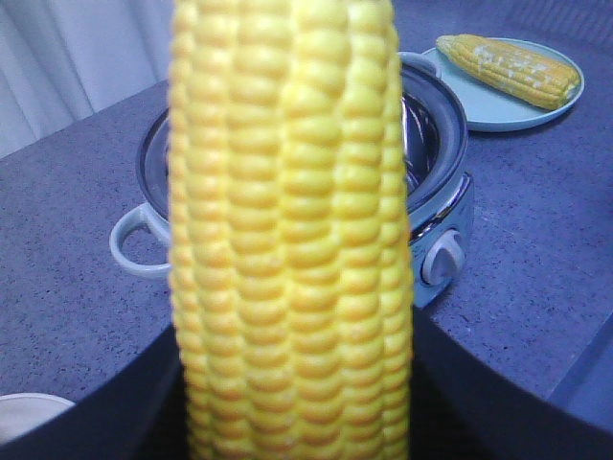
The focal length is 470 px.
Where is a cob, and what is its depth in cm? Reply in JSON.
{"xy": [288, 220], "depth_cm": 7.6}
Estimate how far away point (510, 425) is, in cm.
6.5
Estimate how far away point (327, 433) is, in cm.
8.3
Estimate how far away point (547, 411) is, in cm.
6.7
